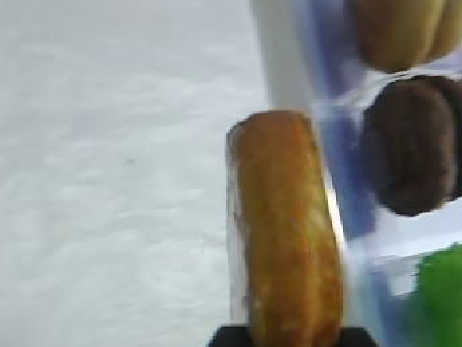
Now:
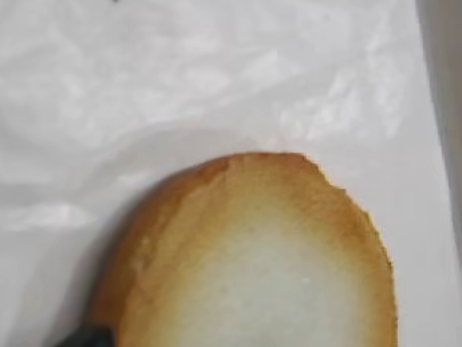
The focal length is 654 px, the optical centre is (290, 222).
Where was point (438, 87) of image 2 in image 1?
hidden
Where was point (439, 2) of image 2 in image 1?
hidden
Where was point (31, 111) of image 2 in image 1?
[88, 196]
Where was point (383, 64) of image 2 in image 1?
hidden
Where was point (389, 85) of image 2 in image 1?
hidden
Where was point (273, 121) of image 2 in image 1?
[199, 220]
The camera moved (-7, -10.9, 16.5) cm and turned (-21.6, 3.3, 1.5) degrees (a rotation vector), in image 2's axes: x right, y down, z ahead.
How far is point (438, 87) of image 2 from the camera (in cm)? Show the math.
Match in image 1: hidden, so can't triangulate
Depth by eye: about 22.5 cm
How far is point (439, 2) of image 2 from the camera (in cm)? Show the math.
Match in image 1: hidden, so can't triangulate
Depth by eye: about 21.7 cm
